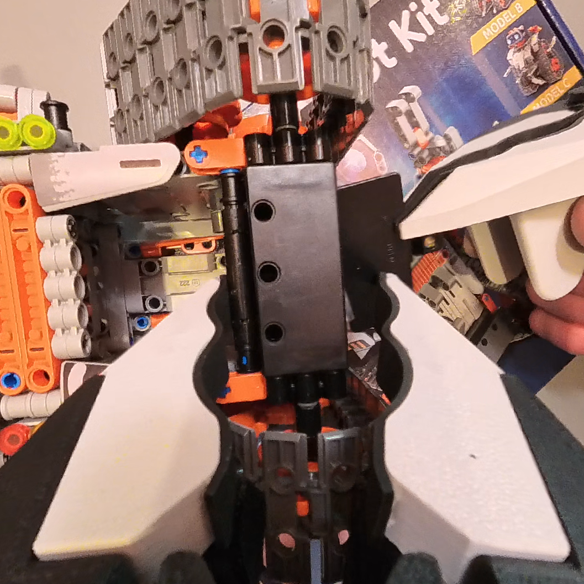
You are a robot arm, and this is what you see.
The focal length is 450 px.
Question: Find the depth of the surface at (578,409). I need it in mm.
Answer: Approx. 318 millimetres.

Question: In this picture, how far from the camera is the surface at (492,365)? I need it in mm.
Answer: Approx. 92 millimetres.

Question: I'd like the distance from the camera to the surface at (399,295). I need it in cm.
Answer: Approx. 11.8 centimetres.

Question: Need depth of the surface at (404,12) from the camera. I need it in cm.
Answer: Approx. 24.0 centimetres.

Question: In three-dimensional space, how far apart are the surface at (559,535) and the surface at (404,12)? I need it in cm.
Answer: Approx. 25.4 centimetres.

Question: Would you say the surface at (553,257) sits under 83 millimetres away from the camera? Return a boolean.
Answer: False

